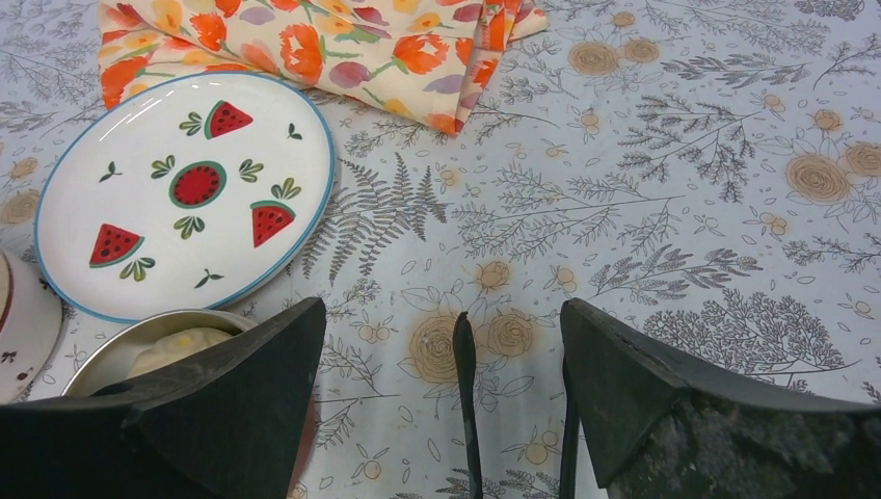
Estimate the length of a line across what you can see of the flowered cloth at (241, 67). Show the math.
Physical span ≈ 32.4 cm
Edges: (100, 67), (496, 67)
Span in pixels = 496 − 100 = 396 px
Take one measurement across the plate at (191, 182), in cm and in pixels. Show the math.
Physical span ≈ 20.3 cm
Edges: (35, 221), (334, 168)
Span in pixels = √((334 − 35)² + (221 − 168)²) = 304 px
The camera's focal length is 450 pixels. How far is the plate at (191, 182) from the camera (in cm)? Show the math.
Depth = focal length × physical span ÷ span in pixels = 450 × 20.3 ÷ 304 = 30.0 cm
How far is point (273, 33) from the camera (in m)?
0.336
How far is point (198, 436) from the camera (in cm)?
7.5
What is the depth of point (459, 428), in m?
0.249
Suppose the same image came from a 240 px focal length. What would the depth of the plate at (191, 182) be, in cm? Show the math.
Depth = focal length × physical span ÷ span in pixels = 240 × 20.3 ÷ 304 = 16.0 cm
